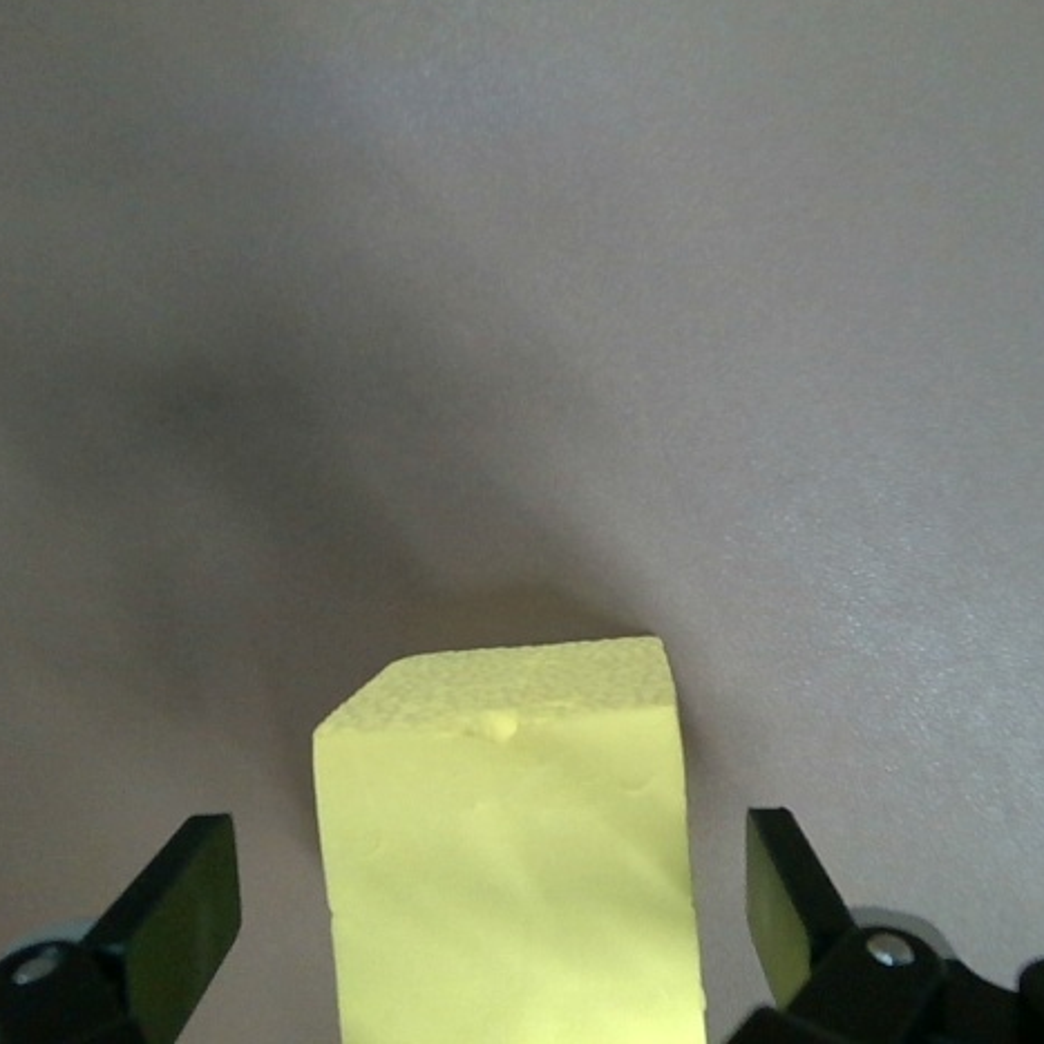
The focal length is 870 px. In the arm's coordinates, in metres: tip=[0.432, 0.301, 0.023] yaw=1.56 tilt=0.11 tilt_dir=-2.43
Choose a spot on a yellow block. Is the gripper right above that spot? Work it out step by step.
Yellow block: pixel (504, 785)
Spot straight below the gripper: (494, 825)
Offset right in the picture ≈ 0.006 m
Offset up in the picture ≈ 0.019 m
Picture right, in the arm's axes = (cos(yaw), sin(yaw)) = (cos(1.56), sin(1.56)) = (0.011, 1.000)
Picture up, in the arm's axes = (-sin(yaw), cos(yaw)) = (-1.000, 0.011)
Move = offset right × picture right + offset up × picture up = 0.006 × (0.011, 1.000) + 0.019 × (-1.000, 0.011) = (-0.019, 0.006) m
Goal = tip + move = (0.432, 0.301) + (-0.019, 0.006) = (0.413, 0.307) m
Length of the move = √((-0.019)² + 0.006²) = 0.01992 m
Lined up (within 0.02 m)? 0.01992 < 0.02, so yes
